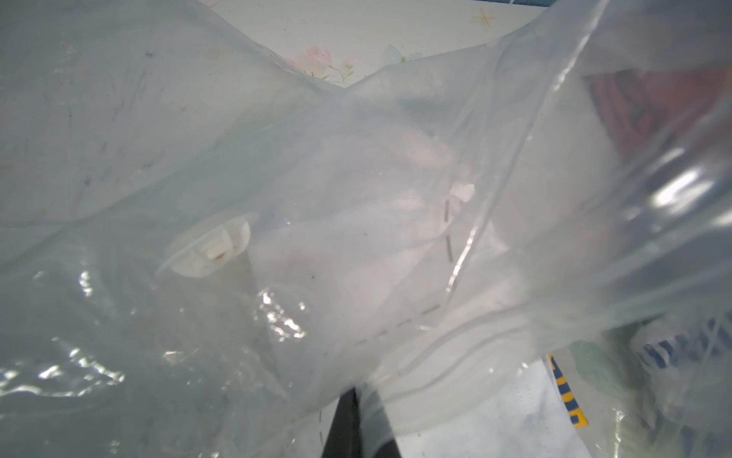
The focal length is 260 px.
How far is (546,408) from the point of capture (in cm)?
16.5

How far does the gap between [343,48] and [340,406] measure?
31.0cm

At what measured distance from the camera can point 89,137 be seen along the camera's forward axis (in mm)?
204

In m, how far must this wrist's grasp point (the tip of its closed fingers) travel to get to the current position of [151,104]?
0.27

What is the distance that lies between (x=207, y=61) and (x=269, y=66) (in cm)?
5.8

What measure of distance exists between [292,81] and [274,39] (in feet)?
0.19

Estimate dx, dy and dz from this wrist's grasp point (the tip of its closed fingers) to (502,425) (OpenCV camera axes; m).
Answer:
(0.090, 0.060, 0.064)

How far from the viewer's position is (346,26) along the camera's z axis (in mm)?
290

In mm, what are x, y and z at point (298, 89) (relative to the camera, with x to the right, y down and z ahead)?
(-59, -134, 248)

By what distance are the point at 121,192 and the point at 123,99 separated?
89 millimetres

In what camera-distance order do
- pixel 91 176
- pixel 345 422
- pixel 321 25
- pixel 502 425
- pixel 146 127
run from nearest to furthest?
pixel 345 422, pixel 502 425, pixel 91 176, pixel 146 127, pixel 321 25

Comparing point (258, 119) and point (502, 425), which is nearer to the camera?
point (502, 425)

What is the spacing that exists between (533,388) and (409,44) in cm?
33.0

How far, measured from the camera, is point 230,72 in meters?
0.24

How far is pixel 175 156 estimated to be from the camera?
8.20 inches

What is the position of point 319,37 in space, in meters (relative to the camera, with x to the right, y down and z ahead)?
(-0.043, -0.202, 0.277)

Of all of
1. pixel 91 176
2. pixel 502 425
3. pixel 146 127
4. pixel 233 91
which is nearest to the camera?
pixel 502 425

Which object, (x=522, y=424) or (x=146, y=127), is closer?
(x=522, y=424)

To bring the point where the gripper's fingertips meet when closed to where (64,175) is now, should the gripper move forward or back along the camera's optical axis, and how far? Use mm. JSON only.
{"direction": "forward", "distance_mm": 96}

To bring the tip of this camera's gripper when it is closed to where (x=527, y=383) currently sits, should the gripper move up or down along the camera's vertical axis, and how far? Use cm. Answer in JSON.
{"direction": "down", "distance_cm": 4.1}

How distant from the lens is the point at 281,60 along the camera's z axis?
258 mm

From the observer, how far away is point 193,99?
0.753 ft

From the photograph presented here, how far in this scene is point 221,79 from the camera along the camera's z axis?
0.24 m

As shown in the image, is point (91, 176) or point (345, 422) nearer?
point (345, 422)

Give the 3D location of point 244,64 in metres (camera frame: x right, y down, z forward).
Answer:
(-0.112, -0.158, 0.250)

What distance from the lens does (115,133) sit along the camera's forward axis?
0.684 ft

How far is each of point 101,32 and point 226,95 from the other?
5.28 inches
